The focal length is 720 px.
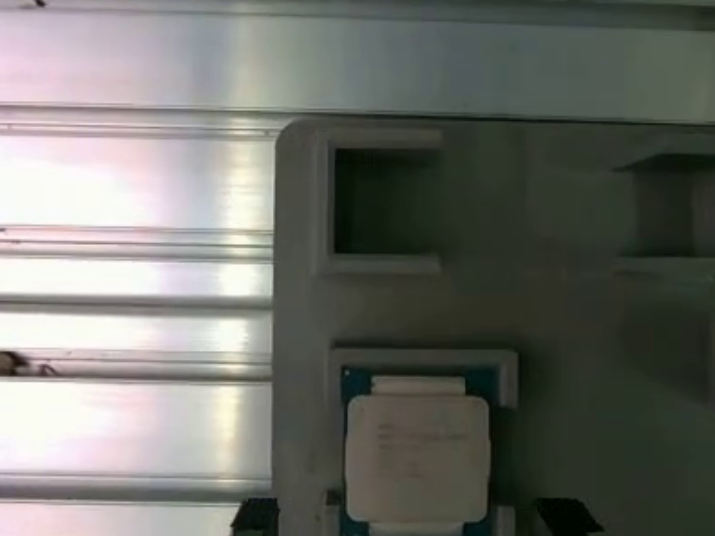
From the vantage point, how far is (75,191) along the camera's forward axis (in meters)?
0.229

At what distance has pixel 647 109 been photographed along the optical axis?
229 mm

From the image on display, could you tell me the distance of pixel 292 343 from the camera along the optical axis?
0.739 feet

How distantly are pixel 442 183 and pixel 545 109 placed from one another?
0.042 meters

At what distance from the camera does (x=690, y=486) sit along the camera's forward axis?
0.230 m

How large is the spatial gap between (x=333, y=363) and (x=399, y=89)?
0.089 meters

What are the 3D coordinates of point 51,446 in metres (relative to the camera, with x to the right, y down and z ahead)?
(-0.098, 0.057, 0.231)

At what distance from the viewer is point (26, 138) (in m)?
0.227

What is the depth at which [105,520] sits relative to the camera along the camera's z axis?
0.233 metres

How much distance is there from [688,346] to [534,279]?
0.054 meters

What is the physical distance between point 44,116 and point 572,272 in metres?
0.176

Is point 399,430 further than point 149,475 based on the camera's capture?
No

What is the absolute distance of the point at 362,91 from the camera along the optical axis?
22.8 cm

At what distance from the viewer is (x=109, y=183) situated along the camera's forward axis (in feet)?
0.750

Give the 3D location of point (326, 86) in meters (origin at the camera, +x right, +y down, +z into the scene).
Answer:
(-0.010, -0.058, 0.228)
